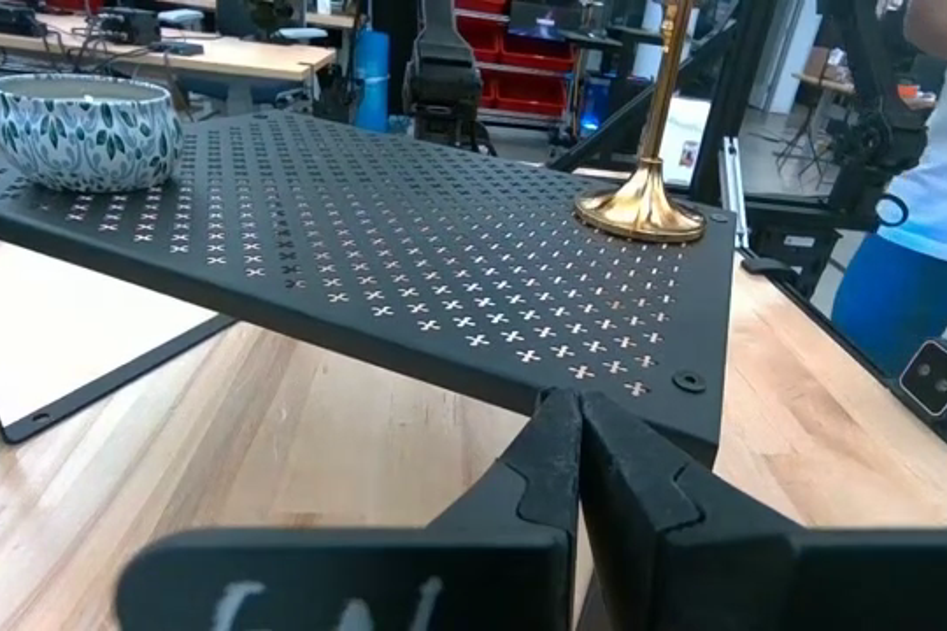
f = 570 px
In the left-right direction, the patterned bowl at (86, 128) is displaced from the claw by 6.9 inches left.
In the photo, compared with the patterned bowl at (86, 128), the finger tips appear lower.
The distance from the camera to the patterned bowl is 8.2 inches.
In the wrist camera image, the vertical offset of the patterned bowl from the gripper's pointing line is 2.0 inches up.
